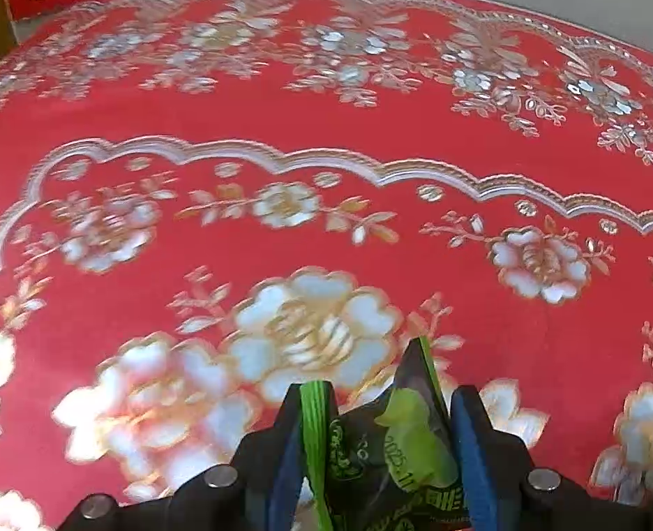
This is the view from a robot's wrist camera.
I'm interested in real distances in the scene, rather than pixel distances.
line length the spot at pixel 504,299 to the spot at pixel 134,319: 0.151 m
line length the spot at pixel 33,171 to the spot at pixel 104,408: 0.164 m
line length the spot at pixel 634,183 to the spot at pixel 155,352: 0.276 m
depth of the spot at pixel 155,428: 0.134 m
